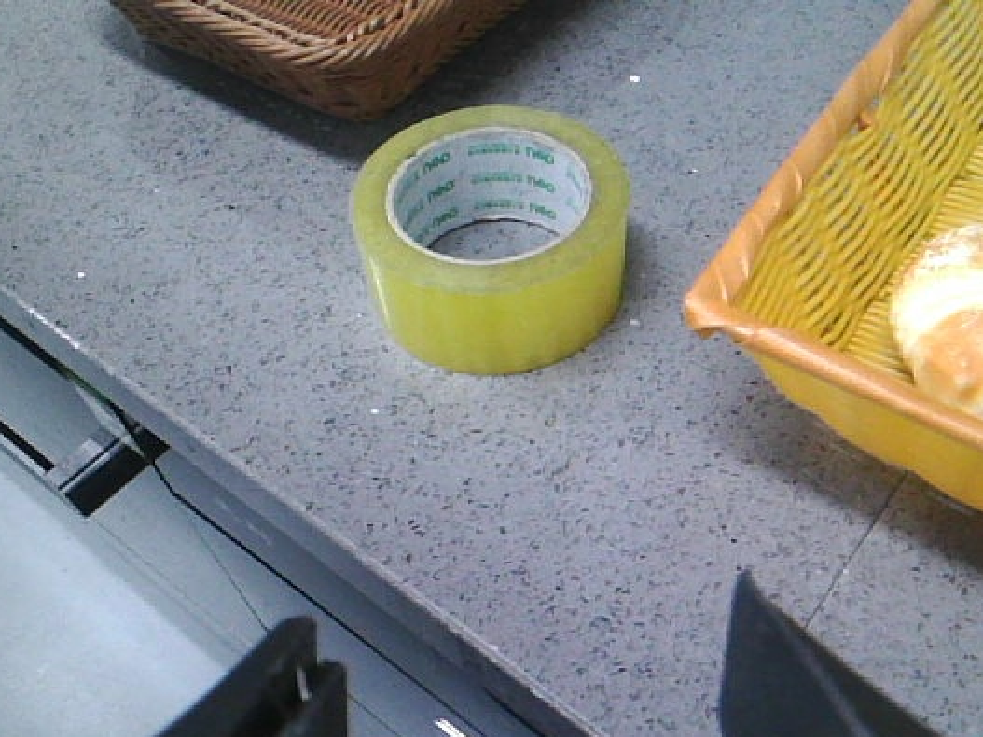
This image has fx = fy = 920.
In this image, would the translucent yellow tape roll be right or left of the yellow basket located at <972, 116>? left
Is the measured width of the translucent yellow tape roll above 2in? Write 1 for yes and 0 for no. 1
